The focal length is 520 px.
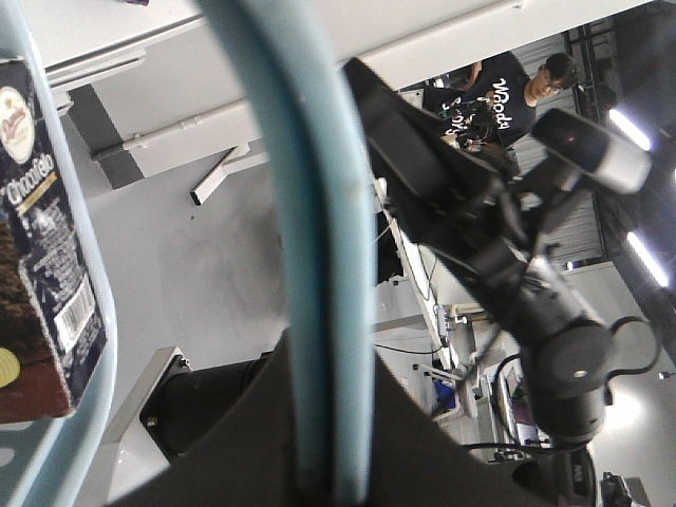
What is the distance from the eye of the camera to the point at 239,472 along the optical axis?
0.207ft

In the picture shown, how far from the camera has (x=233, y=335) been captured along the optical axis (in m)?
2.085

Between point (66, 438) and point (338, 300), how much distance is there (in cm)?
19.8

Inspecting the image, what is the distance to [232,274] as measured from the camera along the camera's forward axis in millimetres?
2197

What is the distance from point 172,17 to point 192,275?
4.120 ft

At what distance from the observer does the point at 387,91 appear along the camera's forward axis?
0.321 metres

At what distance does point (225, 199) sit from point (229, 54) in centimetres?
227.9

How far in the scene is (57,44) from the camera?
20.15 inches

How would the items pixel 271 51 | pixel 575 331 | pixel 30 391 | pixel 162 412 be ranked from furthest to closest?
pixel 162 412 > pixel 575 331 > pixel 30 391 > pixel 271 51

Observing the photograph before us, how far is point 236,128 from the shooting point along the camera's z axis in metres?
1.513

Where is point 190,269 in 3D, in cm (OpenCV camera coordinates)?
(-49.5, 12.9, 189.6)

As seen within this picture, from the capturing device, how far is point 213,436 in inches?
2.86

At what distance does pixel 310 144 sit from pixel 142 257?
1.688m

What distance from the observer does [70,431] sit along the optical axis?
8.54 inches

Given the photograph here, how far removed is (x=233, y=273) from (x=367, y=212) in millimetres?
2176

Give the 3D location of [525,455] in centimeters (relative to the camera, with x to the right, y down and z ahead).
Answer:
(19.4, 21.7, 51.7)

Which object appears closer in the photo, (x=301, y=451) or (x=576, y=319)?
(x=301, y=451)

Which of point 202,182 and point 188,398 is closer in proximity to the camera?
point 188,398

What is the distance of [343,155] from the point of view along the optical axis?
65 mm

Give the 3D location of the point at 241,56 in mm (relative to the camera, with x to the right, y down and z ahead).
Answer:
(-10, -22, 64)

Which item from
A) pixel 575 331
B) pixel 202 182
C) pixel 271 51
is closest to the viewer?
pixel 271 51

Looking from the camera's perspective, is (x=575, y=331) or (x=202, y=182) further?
(x=202, y=182)

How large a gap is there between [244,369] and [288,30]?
44.4 centimetres
